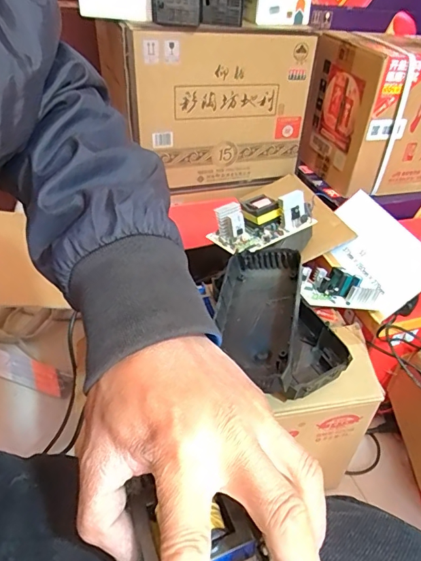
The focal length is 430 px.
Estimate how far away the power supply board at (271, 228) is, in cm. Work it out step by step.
Endpoints: (206, 235), (311, 233)
Physical size ≈ 17.6 cm
Apparent size = √((311 - 206)² + (235 - 233)²) = 105 px
Distance = focal length × physical size / apparent size = 430 × 17.6 / 105 = 72.1 cm
